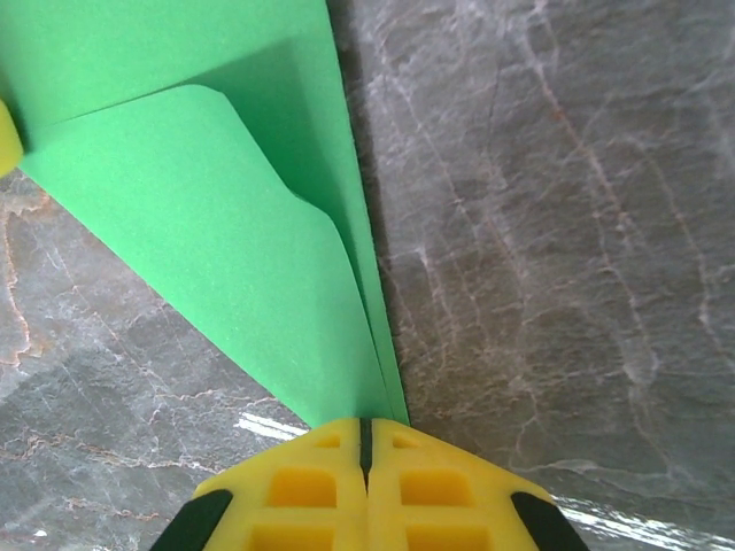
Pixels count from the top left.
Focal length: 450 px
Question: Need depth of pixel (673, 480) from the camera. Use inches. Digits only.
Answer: 2.8

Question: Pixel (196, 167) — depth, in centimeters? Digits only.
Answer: 8.2

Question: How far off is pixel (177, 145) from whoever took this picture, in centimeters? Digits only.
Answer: 8.2

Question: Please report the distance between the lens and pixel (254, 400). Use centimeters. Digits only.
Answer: 10.4

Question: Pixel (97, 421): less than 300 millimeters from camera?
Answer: Yes

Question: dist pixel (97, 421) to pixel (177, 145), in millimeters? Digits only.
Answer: 102

